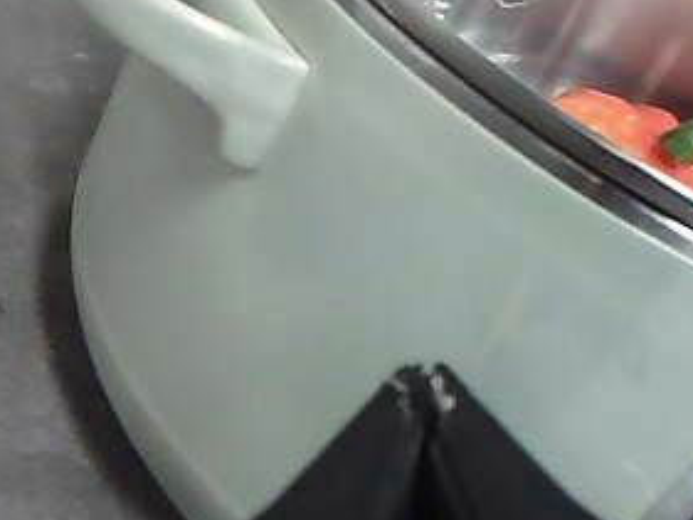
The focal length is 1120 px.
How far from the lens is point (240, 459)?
0.221 meters

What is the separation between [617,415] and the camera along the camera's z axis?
7.17 inches

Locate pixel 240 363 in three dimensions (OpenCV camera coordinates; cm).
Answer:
(-2.0, 1.9, 21.5)

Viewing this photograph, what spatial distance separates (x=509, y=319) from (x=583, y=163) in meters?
0.029

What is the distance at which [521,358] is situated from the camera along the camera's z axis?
7.24 inches

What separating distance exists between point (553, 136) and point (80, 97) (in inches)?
9.44

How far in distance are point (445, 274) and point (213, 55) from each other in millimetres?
54

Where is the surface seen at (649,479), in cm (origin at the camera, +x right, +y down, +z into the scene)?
(5.0, 3.6, 18.5)

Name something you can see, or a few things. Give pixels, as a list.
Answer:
- pumpkin (662,144)

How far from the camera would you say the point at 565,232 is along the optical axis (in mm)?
174

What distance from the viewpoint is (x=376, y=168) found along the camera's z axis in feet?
0.617

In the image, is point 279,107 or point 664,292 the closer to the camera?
point 664,292

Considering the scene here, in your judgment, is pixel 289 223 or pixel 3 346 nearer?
pixel 289 223

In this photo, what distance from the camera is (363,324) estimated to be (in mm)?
196

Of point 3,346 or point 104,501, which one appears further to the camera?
point 3,346

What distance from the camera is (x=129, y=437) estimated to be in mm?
253

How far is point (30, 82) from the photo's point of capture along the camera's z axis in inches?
14.62

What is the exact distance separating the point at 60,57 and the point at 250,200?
0.690ft
